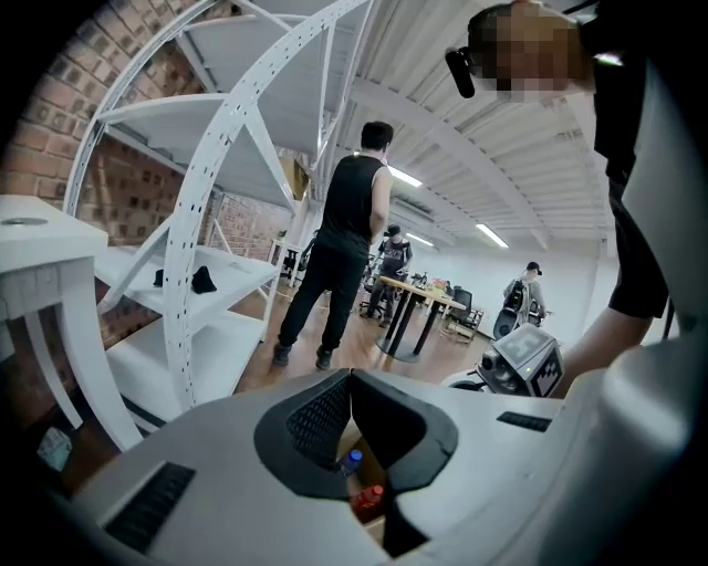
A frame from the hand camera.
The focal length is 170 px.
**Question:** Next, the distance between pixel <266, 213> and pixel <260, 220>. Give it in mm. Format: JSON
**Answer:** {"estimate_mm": 175}

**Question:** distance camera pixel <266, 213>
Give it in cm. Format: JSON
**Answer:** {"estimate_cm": 203.5}

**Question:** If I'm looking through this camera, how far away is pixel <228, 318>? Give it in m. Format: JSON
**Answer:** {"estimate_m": 0.968}

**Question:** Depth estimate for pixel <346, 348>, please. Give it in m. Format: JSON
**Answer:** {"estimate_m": 1.535}

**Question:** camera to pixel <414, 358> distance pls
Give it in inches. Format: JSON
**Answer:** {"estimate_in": 67.3}

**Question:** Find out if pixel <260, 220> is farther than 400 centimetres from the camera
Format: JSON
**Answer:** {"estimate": false}

